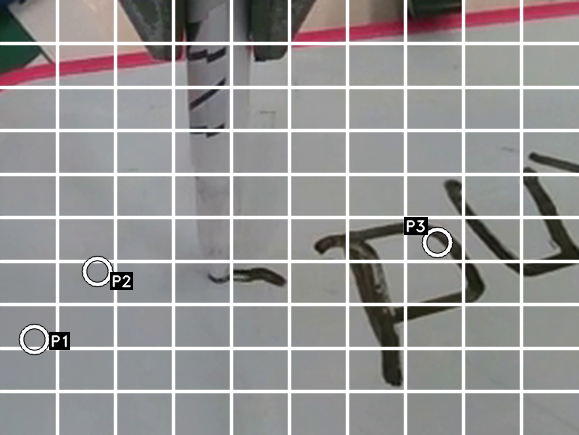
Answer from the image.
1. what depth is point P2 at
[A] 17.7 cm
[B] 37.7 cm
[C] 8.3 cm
[A]
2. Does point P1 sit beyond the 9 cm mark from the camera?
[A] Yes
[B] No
[A]
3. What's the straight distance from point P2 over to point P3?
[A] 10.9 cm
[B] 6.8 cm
[B]
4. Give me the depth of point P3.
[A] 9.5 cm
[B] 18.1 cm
[B]
